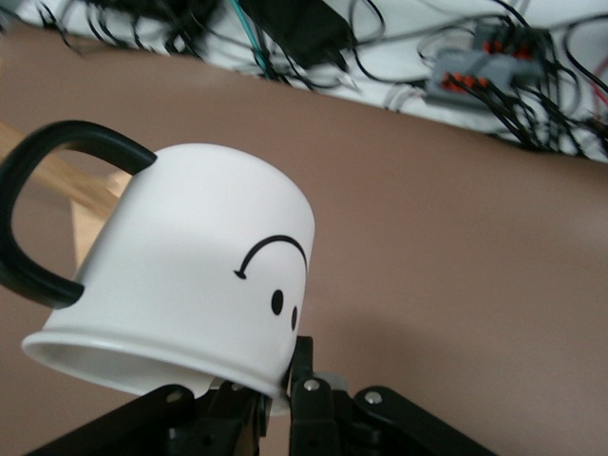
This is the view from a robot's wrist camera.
1. camera to the spot at pixel (345, 366) distance pls
392mm
2. What depth does the camera see the cup @ (195, 286) at?
109mm
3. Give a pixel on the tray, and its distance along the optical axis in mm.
I can't tell, because I don't see any tray.
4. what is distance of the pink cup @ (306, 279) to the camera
I can't find the pink cup in this picture.
